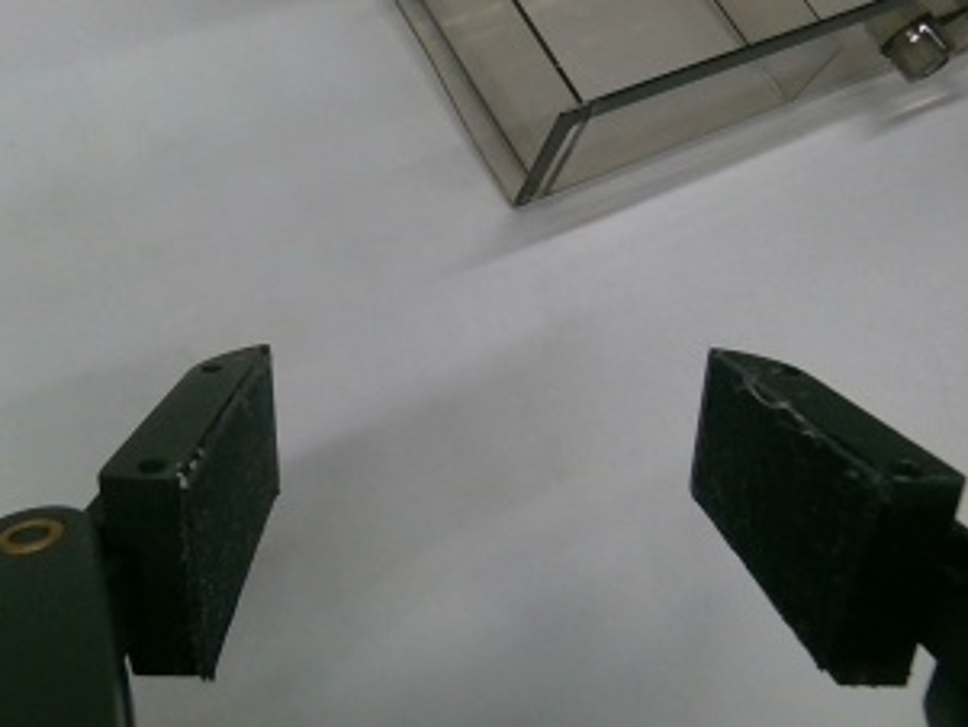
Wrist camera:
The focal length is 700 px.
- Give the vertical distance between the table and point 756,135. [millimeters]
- 0 millimetres
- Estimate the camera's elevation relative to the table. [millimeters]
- 125 millimetres
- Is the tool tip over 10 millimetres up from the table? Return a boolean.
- true
